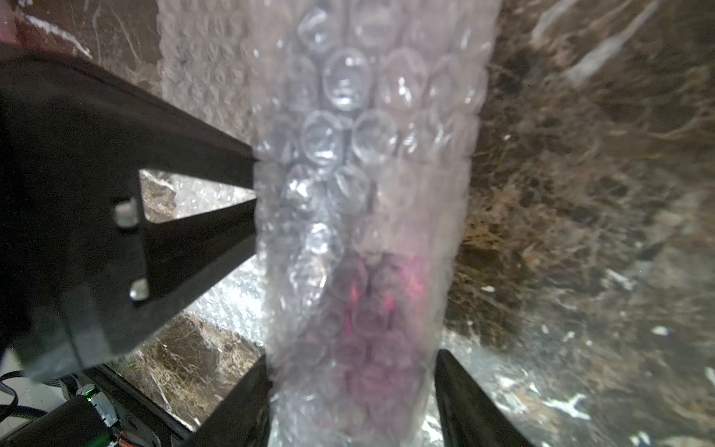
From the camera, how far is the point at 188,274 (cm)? It's about 7.8 centimetres away.
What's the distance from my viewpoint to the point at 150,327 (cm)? The point at 150,327 sits about 7.0 centimetres away.
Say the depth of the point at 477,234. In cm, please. 9.7 centimetres from the camera.
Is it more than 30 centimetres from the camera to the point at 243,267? no
